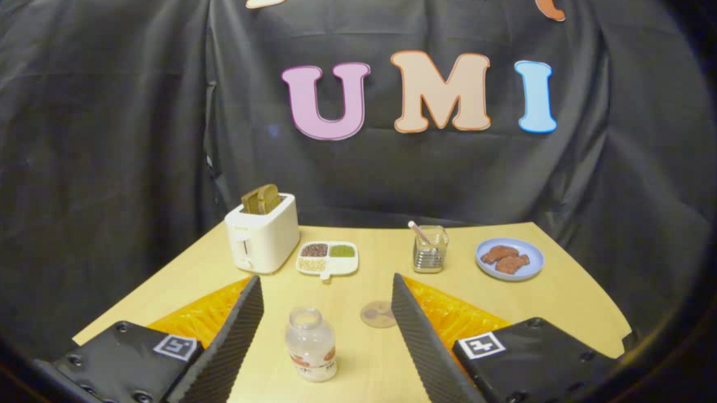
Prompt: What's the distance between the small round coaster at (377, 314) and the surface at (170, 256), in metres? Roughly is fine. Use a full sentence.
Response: The segment joining the small round coaster at (377, 314) and the surface at (170, 256) has a length of 0.69 metres.

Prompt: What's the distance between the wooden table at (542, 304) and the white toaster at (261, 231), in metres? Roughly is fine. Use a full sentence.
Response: The segment joining the wooden table at (542, 304) and the white toaster at (261, 231) has a length of 0.64 metres.

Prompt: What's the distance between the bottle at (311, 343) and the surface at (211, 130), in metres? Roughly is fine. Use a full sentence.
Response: The segment joining the bottle at (311, 343) and the surface at (211, 130) has a length of 0.88 metres.

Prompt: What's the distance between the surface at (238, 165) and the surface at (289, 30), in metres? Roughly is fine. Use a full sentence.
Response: The segment joining the surface at (238, 165) and the surface at (289, 30) has a length of 0.60 metres.

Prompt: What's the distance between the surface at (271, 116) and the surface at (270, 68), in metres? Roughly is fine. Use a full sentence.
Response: The segment joining the surface at (271, 116) and the surface at (270, 68) has a length of 0.21 metres.

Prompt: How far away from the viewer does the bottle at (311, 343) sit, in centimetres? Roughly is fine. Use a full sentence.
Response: From the viewpoint of this photo, the bottle at (311, 343) is 26 centimetres away.

